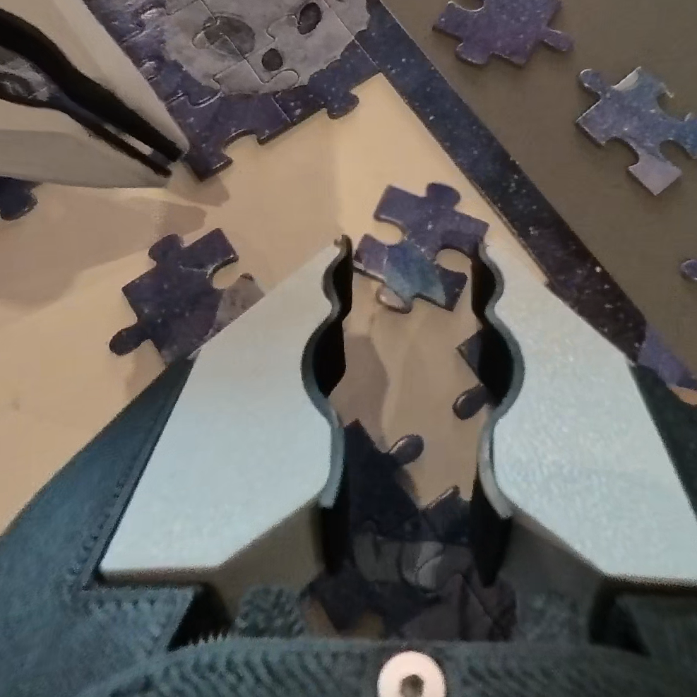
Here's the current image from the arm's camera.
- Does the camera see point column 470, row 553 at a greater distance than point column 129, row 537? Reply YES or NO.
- YES.
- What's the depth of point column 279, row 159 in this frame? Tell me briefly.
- Roughly 6.5 inches from the viewpoint.
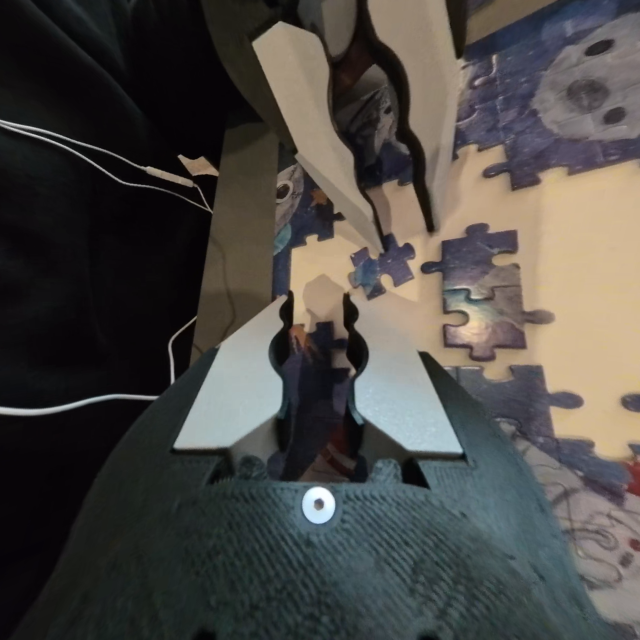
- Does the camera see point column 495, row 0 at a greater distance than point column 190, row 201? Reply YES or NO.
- NO.
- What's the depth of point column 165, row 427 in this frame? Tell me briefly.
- Roughly 2.7 inches from the viewpoint.
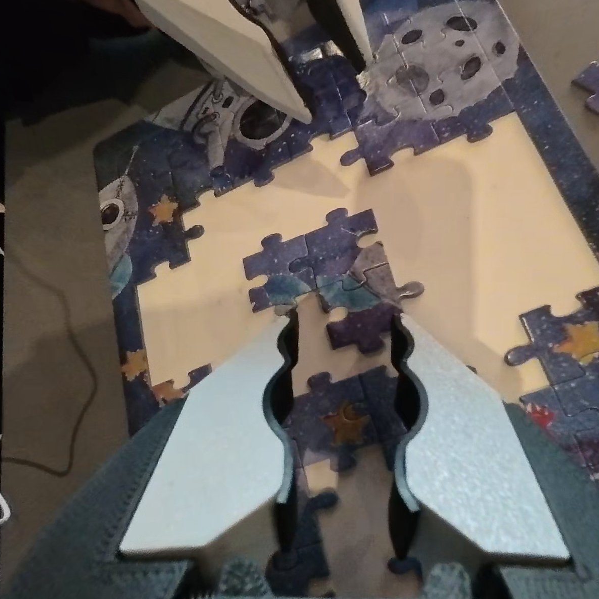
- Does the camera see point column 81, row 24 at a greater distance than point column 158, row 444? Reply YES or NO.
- YES.
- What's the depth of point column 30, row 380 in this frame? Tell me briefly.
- Roughly 8.7 inches from the viewpoint.
